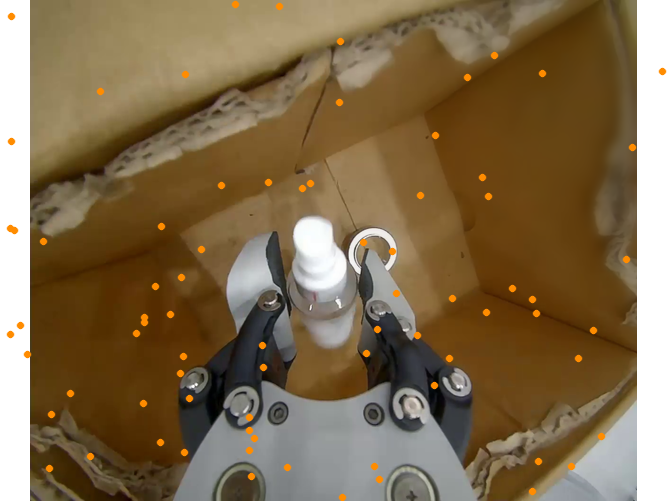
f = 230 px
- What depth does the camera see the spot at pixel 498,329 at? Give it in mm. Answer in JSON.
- {"value_mm": 214}
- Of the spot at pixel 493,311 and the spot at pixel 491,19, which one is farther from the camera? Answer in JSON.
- {"value": "spot at pixel 493,311"}
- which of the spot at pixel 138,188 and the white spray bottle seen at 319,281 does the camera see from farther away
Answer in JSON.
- {"value": "white spray bottle seen at 319,281"}
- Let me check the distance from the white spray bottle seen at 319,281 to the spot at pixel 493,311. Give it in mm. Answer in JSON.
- {"value_mm": 228}
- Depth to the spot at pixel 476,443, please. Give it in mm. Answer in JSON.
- {"value_mm": 140}
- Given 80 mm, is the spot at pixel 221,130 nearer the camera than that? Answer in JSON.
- {"value": true}
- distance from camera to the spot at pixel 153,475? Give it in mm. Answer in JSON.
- {"value_mm": 92}
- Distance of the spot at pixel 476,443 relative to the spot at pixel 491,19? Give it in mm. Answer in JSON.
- {"value_mm": 225}
